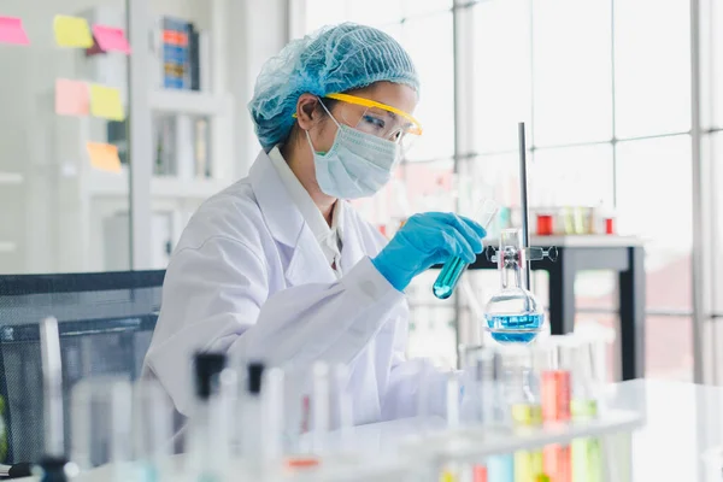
**Question:** Distance of the spot at pixel (x=123, y=317) from the lens?
**Answer:** Approximately 2.10 meters.

**Question:** nearer the camera? the blue hair net or the blue nitrile glove
**Answer:** the blue nitrile glove

**Question:** Say how far the blue nitrile glove at (x=428, y=246) is from the test tube with blue liquid at (x=457, y=262).
**Answer:** I get 0.10 meters.

**Question:** Which is farther from the spot the photo was taken from, the spot at pixel (x=205, y=401) or the face mask?
**Answer:** The more distant is the face mask.

**Question:** Farther one, the spot at pixel (x=338, y=121) or the metal stand rod?
**Answer:** The spot at pixel (x=338, y=121) is more distant.

**Question:** Report the depth value at the test tube with blue liquid at (x=457, y=262).
**Answer:** I'd estimate 1.83 meters.

